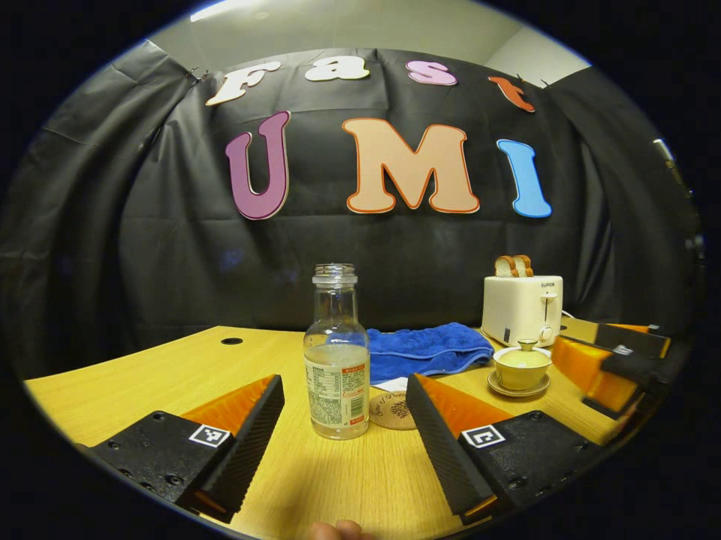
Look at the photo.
Prompt: I'd like the distance from the camera to the round cork coaster near (392, 412). Give it in cm. Roughly is fine. Say it as you would aloud.
Response: twenty-four centimetres

Prompt: How far into the scene is the teacup near (522, 364), counting from the camera? Give it in cm. Roughly is fine. Say it as you would aloud.
Response: twenty-three centimetres

Prompt: Less than 21 centimetres from the camera: is that where pixel (542, 286) is? Write 1 for yes and 0 for no.
Response: 0

Prompt: distance camera pixel (411, 163)
Give it in cm. Roughly is fine. Say it as you would aloud.
Response: fifty-four centimetres

Prompt: For pixel (288, 206) and pixel (539, 319), which is farther from the camera?
Response: pixel (288, 206)

Prompt: What depth would a depth sensor at the camera report for pixel (297, 262)? Give it in cm. Roughly is fine. Say it as you would aloud.
Response: fifty-nine centimetres

Prompt: What depth does the camera see pixel (312, 145) at? Give it in cm. Roughly is fine. Say it as you would aloud.
Response: fifty-four centimetres

Prompt: What's the depth of pixel (359, 286) in this frame? Give it in cm. Roughly is fine. Say it as you would aloud.
Response: fifty-eight centimetres

